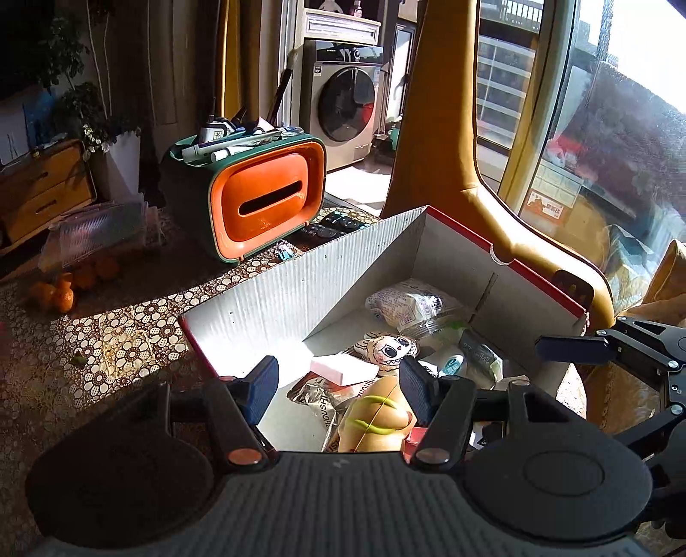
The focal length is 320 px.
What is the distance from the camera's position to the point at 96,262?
1.154ft

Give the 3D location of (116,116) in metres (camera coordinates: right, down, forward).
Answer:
(-1.095, -0.834, 1.135)

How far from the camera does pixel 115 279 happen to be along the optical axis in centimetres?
37.0

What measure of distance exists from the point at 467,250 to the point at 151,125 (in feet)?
5.47

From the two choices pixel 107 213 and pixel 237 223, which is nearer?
pixel 237 223

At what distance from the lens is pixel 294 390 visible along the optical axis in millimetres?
257

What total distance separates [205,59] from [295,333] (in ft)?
4.78

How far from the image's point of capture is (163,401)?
0.08 metres

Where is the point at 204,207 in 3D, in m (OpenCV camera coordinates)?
(-0.144, -0.084, 0.316)

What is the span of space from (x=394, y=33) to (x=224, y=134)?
6.935 ft

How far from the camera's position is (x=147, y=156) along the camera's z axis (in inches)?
55.09

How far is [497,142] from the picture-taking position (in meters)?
2.15

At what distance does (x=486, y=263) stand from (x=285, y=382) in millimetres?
232

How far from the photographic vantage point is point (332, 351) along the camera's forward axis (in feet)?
1.05

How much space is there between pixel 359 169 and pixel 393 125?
0.58 m

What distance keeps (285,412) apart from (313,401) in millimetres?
37

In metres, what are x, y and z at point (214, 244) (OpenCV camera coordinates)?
(-0.142, -0.047, 0.346)

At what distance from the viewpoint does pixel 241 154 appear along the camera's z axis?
1.046 feet

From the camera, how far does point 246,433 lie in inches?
2.68

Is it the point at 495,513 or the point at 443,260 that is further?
the point at 443,260

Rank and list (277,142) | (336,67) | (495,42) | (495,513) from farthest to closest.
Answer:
(495,42) → (336,67) → (277,142) → (495,513)

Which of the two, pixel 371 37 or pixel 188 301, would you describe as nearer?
pixel 188 301

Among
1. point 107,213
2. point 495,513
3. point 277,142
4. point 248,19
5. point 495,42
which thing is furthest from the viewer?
point 495,42
